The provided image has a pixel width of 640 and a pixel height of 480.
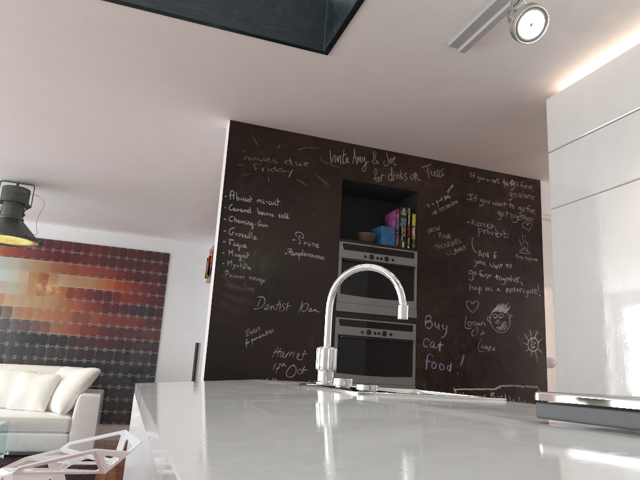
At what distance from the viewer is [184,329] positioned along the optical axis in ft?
23.3

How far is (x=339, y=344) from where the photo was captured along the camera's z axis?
3547 mm

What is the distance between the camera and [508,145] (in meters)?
3.76

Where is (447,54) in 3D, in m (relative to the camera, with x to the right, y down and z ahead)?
(0.63, -0.92, 2.73)

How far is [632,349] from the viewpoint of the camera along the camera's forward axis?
228 centimetres

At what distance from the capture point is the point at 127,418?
21.9 ft

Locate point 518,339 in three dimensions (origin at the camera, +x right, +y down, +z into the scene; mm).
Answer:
(1433, 720, 4003)

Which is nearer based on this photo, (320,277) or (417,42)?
(417,42)

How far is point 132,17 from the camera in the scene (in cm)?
259

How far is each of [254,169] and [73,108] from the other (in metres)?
1.23

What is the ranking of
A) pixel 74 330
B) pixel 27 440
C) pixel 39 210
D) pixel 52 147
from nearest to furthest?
pixel 52 147
pixel 27 440
pixel 39 210
pixel 74 330

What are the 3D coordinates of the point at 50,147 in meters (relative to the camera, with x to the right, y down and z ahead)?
(-2.09, -0.71, 4.29)

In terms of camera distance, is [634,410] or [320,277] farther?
[320,277]

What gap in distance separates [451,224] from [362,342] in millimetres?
1112

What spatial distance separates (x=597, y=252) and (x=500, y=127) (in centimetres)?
124

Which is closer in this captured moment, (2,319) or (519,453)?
(519,453)

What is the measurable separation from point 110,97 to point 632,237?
9.64 ft

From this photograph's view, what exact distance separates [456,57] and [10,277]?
594cm

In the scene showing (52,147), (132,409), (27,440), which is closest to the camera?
(132,409)

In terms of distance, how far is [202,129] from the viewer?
378 cm

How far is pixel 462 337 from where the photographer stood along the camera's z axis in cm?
386

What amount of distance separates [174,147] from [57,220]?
322 centimetres

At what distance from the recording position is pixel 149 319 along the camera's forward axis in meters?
6.99
